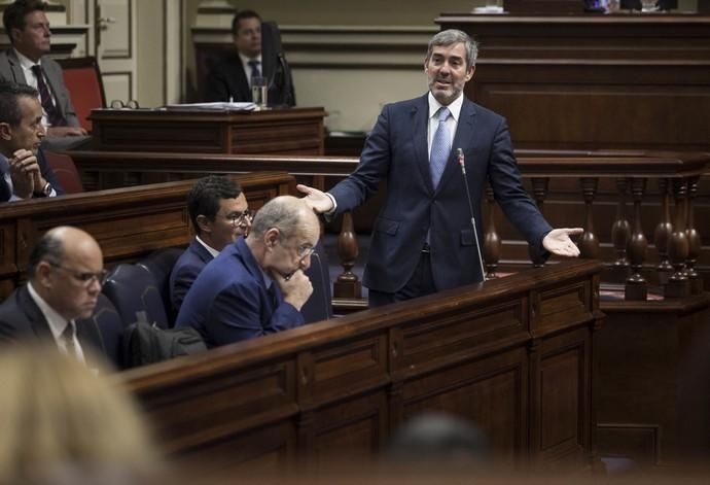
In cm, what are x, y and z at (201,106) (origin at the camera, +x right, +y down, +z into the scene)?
(-74, -65, 1420)

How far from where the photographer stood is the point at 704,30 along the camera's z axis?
1396cm

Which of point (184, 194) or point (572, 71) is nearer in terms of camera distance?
point (184, 194)

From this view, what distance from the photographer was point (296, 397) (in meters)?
7.21

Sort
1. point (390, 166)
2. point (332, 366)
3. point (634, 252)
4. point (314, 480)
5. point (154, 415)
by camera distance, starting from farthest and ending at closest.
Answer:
point (634, 252)
point (390, 166)
point (332, 366)
point (154, 415)
point (314, 480)

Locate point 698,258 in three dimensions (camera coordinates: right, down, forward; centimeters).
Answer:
(158, 8, 1357)

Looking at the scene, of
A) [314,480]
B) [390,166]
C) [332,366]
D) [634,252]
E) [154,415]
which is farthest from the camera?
[634,252]

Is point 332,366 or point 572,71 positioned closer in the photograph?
point 332,366

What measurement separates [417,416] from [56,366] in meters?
5.28

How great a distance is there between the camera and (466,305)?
8.63m

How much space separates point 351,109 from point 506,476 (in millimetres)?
17426

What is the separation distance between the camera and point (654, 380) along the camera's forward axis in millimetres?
12289

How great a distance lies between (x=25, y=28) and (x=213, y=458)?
9.09m

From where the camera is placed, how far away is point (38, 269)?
6.79 metres

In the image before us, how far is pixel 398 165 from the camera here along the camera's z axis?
930cm

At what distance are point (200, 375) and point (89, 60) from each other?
1136cm

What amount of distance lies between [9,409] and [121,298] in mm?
5351

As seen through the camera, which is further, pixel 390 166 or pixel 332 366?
pixel 390 166

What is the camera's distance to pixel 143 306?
8.46 m

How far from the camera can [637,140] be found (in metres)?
14.1

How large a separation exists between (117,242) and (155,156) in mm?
2891

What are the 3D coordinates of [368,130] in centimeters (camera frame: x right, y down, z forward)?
(9, -76, 2009)

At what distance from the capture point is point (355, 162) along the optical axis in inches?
477
